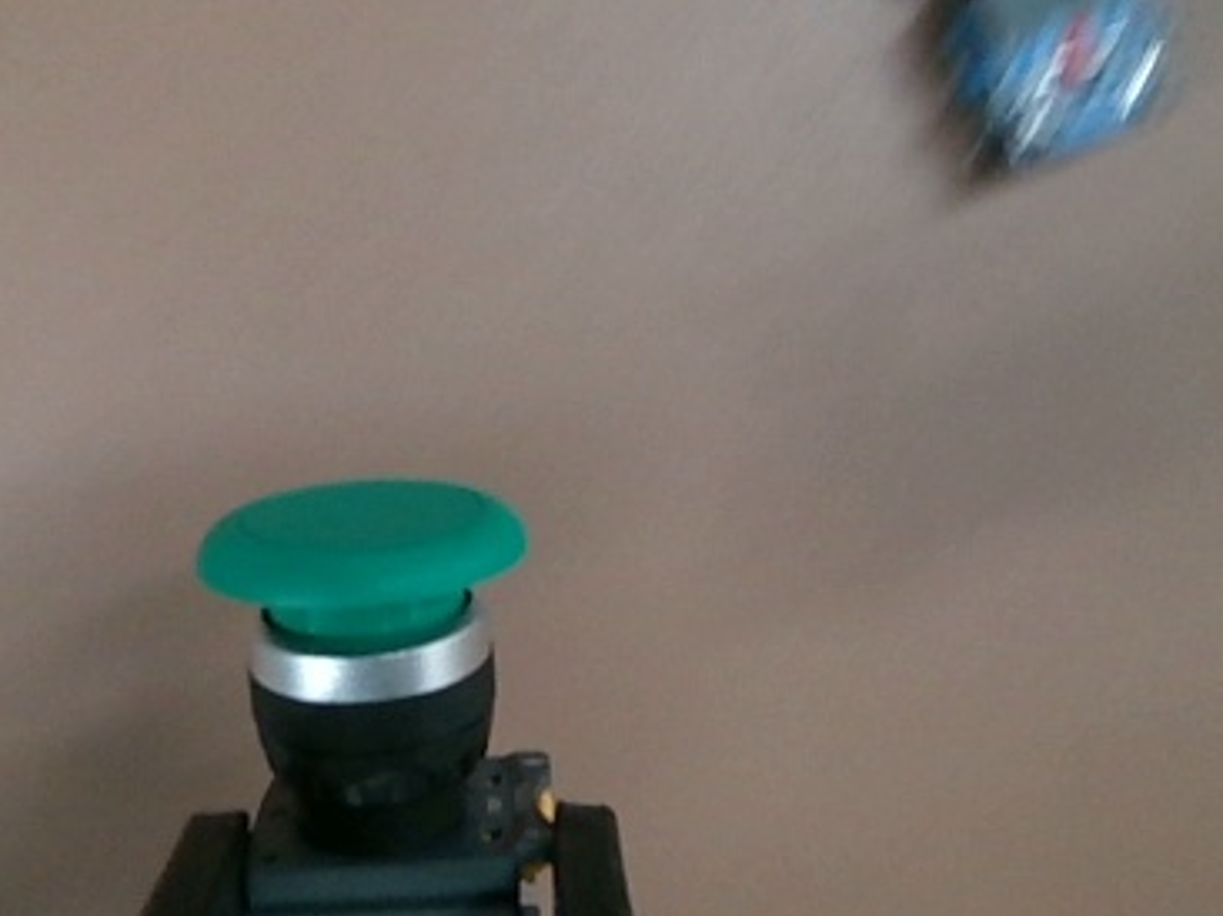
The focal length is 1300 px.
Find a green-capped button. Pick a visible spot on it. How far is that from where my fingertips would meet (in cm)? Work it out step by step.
Where the fingertips would meet: at (397, 877), depth ≈ 16.4 cm
Green-capped button: at (359, 566), depth ≈ 14.7 cm
Ahead = object depth - fingertip depth = 14.7 - 16.4 = -1.7 cm
Right of the fingertips ≈ -0.3 cm
Down from the fingertips ≈ -4.2 cm
Distance = √(ahead² + right² + down²) = √((-1.7)² + (-0.3)² + (-4.2)²) = 4.5 cm
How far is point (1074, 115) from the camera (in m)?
0.27
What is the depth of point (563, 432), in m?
0.30
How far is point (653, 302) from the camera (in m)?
0.30
